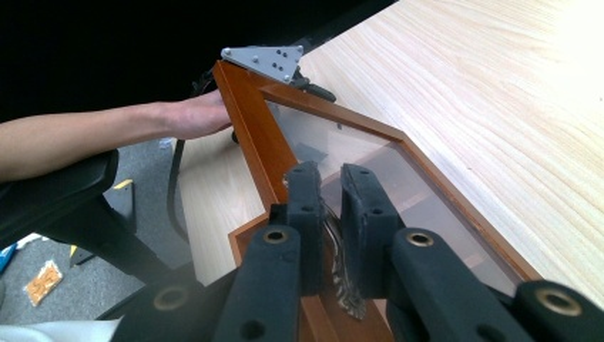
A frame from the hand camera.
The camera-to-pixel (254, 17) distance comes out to 60 cm.
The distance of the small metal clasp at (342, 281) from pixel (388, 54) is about 43 cm.
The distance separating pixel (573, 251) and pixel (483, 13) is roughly 34 cm.
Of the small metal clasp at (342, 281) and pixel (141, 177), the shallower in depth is the small metal clasp at (342, 281).
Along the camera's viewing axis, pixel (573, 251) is 25 cm out.
